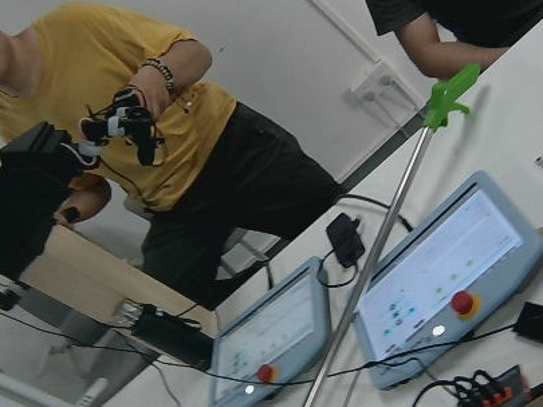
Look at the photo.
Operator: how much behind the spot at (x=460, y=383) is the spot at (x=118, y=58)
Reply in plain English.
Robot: The difference in camera distance, the spot at (x=118, y=58) minus the spot at (x=460, y=383), is 0.76 m.
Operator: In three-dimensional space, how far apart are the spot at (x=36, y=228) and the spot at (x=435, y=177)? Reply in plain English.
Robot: As the crow flies, the spot at (x=36, y=228) to the spot at (x=435, y=177) is 0.73 m.
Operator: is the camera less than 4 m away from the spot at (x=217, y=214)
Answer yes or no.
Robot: yes
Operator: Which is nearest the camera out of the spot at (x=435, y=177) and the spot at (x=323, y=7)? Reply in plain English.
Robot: Comparing how far the spot at (x=435, y=177) and the spot at (x=323, y=7) are from the camera, the nearer is the spot at (x=435, y=177).
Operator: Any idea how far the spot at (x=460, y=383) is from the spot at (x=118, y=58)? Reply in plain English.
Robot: The segment joining the spot at (x=460, y=383) and the spot at (x=118, y=58) has a length of 1.11 m.
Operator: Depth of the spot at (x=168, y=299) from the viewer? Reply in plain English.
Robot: The distance from the camera to the spot at (x=168, y=299) comes out to 1.33 m.
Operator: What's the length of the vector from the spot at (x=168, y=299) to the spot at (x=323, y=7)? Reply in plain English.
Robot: Going straight from the spot at (x=168, y=299) to the spot at (x=323, y=7) covers 1.35 m.
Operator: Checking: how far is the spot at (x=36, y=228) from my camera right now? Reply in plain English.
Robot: The depth of the spot at (x=36, y=228) is 1.18 m.
